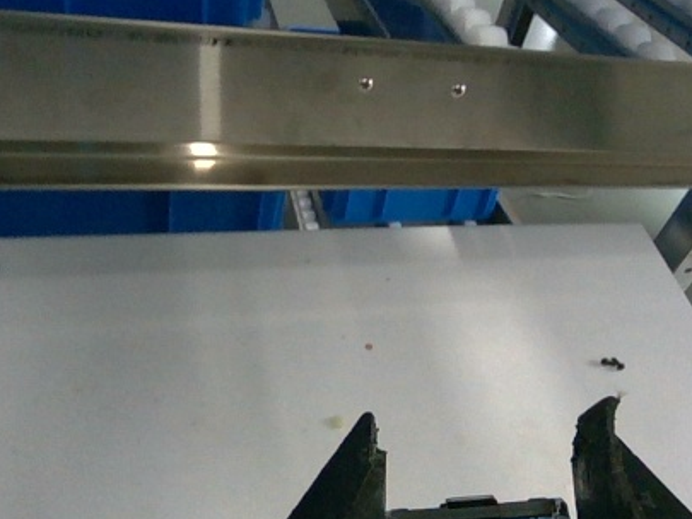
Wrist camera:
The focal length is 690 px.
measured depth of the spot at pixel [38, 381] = 409 millimeters.
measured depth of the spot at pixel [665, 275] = 572 millimeters.
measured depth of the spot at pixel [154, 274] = 472 millimeters.
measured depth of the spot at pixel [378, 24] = 407 millimeters.
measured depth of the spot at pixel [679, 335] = 525 millimeters.
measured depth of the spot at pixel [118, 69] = 351 millimeters.
